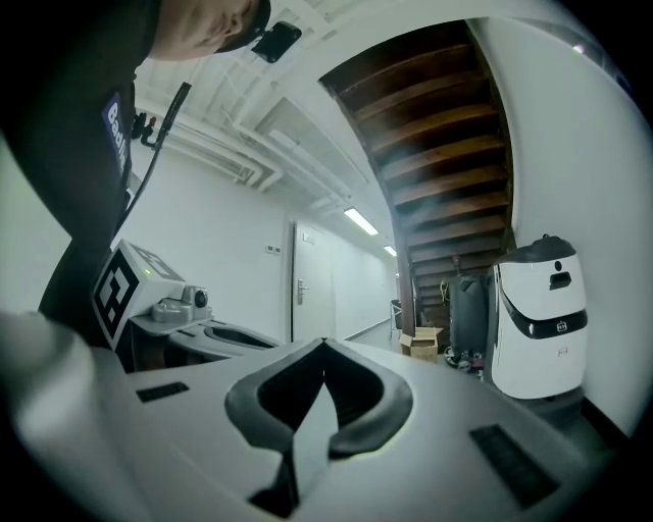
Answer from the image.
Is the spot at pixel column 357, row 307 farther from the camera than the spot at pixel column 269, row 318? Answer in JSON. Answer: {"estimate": true}
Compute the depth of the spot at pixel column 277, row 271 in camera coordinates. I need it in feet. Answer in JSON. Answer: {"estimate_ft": 6.2}
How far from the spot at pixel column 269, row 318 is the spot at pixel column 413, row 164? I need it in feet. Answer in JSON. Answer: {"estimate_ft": 7.1}
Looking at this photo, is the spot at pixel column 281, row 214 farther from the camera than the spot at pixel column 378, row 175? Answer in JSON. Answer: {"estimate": true}
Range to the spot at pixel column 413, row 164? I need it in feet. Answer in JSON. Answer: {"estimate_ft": 3.7}
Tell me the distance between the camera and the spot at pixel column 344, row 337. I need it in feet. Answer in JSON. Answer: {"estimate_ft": 9.1}
